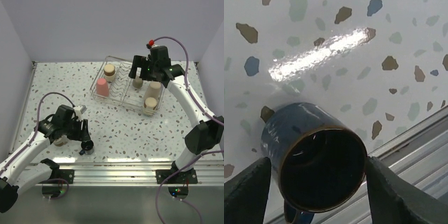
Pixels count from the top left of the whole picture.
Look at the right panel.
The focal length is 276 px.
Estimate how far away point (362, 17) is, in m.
0.25
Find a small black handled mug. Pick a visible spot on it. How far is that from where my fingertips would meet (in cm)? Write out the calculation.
Where the fingertips would meet: at (318, 160), depth ≈ 14.8 cm
Small black handled mug: at (319, 168), depth ≈ 22.4 cm
Forward = object depth - fingertip depth = 22.4 - 14.8 = 7.6 cm
Right of the fingertips ≈ -0.4 cm
Down from the fingertips ≈ 1.9 cm
Total distance = √(forward² + right² + down²) = √(7.6² + (-0.4)² + 1.9²) = 7.8 cm
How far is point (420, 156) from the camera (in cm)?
32.5
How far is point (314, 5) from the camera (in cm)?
22.6
